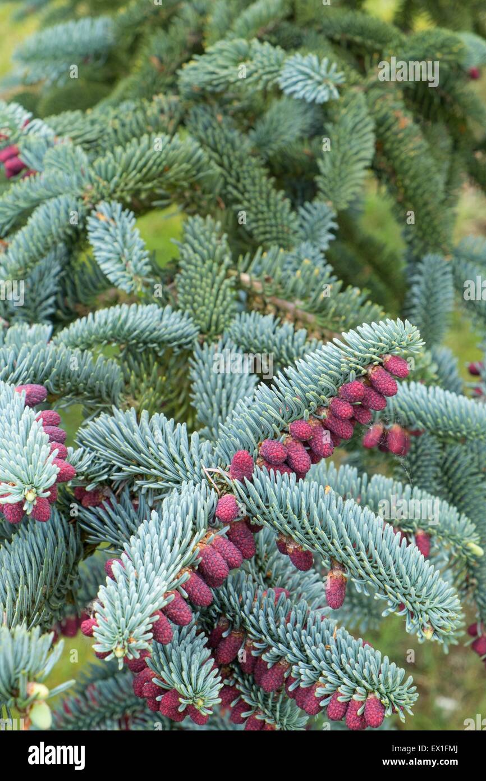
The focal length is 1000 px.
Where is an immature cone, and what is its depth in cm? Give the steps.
Location: (335, 586)
Edge pixels: (335, 609), (337, 562)
Size in the image = √((337 − 335)² + (609 − 562)²) = 47 px
Physical size ≈ 1.7 cm
Depth = focal length × physical size / size in the image = 1000 × 1.7 / 47 = 36.2 cm
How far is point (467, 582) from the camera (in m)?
0.467
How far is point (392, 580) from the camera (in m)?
0.351
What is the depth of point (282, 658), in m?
0.373
